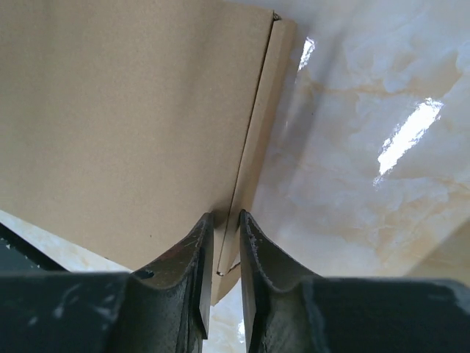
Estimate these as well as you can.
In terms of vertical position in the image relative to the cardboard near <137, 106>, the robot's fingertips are further down.
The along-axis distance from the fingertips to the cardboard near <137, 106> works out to 40mm.
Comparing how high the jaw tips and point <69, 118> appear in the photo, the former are lower.
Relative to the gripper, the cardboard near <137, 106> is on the left.
